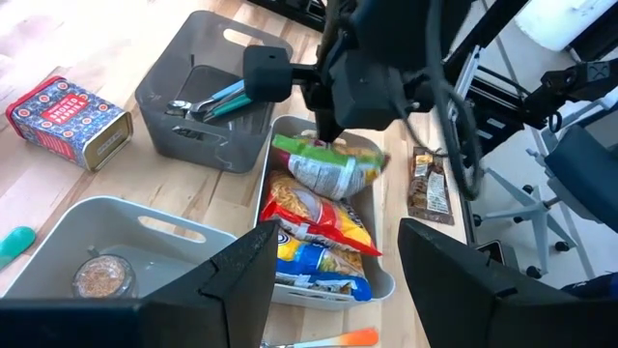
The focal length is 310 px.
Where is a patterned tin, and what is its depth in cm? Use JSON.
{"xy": [68, 111], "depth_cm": 30.8}
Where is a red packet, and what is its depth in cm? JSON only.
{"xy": [311, 217], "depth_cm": 27.5}
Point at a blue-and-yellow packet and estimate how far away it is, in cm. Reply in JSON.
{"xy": [314, 266], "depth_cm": 25.4}
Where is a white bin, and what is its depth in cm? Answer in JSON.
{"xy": [385, 283], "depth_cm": 30.1}
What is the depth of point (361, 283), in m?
0.259
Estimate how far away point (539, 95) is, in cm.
70.2
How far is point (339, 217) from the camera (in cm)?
29.1
